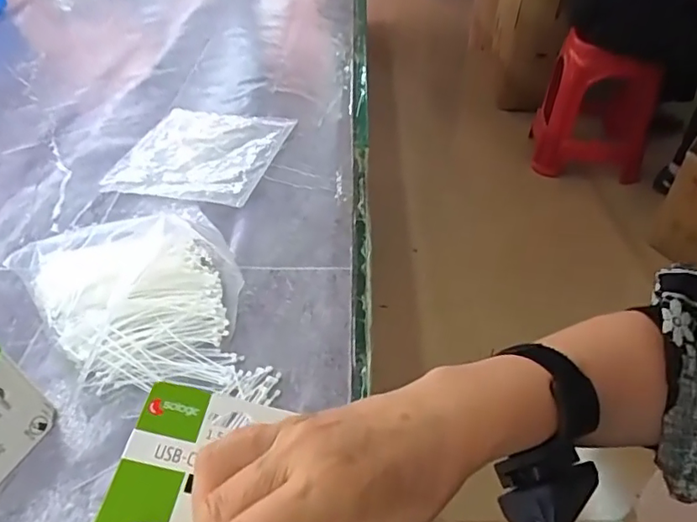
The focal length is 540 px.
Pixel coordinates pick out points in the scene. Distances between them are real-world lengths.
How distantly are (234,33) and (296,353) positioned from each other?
0.90 meters

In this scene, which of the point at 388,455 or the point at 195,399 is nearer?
the point at 388,455

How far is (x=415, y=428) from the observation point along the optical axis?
24.3 cm

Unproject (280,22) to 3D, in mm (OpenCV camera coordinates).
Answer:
(-156, -550, 1239)

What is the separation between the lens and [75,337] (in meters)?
0.46

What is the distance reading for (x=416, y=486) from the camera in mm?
234

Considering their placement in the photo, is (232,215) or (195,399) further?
(232,215)

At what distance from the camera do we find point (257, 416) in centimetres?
29.5

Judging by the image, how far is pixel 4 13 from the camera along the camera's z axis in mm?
1255

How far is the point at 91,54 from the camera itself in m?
1.08

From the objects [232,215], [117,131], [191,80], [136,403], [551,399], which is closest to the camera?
[551,399]

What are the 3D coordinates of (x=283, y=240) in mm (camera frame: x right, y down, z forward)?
(-72, -23, 596)

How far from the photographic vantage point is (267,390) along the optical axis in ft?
1.45

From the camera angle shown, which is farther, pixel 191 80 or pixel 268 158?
pixel 191 80

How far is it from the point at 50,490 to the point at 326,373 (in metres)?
0.22

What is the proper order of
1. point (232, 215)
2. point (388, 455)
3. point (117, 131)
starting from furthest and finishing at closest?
1. point (117, 131)
2. point (232, 215)
3. point (388, 455)

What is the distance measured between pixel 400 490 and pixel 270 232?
0.41m

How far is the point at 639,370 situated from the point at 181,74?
2.934ft

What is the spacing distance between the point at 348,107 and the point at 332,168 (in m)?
0.17

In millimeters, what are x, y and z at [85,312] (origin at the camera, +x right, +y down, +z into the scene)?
(-234, 46, 477)

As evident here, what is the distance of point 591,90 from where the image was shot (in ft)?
6.67

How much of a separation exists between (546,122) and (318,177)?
167.0 centimetres

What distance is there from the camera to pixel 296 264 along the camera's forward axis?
56.3cm
